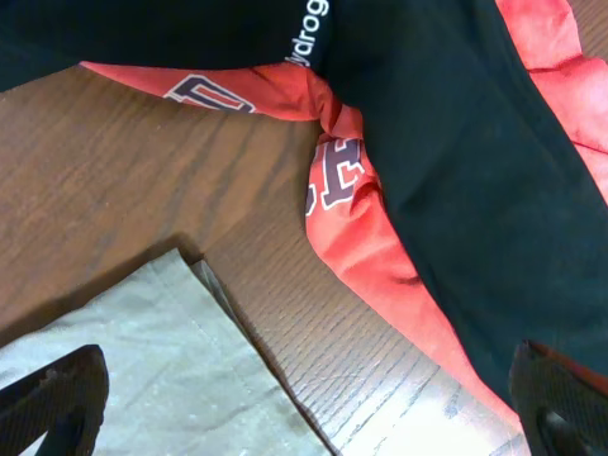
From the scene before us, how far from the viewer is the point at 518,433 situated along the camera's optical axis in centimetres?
25.6

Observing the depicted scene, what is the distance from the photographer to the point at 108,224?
248 millimetres

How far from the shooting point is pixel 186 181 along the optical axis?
0.250 meters

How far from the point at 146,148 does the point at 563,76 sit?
10.09 inches

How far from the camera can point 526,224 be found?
0.232 metres

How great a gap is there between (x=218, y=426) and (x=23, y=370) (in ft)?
0.399

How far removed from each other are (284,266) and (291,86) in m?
0.107

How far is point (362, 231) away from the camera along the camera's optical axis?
0.243m

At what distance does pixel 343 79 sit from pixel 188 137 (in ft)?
0.331

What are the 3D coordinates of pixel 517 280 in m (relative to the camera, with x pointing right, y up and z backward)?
(0.121, -0.030, -0.232)

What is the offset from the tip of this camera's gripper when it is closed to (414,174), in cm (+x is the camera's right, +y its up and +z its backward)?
(6.0, 6.4, -12.9)

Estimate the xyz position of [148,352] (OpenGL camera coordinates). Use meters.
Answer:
(-0.094, -0.075, -0.248)

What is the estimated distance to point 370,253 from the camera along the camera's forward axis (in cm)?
24.6

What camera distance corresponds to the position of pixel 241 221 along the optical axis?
25.1 cm

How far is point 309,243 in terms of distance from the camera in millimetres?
253

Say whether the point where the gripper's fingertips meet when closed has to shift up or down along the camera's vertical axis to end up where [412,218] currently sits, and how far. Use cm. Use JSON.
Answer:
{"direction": "up", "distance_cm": 4.0}

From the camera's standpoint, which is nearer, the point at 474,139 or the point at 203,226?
the point at 474,139

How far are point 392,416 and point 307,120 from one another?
0.190 m

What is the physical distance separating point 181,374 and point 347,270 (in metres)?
0.118

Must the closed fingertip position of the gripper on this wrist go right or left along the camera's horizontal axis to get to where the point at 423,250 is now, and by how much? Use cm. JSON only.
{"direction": "right", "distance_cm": 6.8}

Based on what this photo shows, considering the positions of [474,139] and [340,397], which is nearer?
[474,139]

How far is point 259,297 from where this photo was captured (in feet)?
0.825

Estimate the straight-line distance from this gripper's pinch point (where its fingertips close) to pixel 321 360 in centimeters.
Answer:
16.5

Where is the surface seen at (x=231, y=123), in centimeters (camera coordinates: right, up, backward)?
(-4.5, 6.4, -25.2)
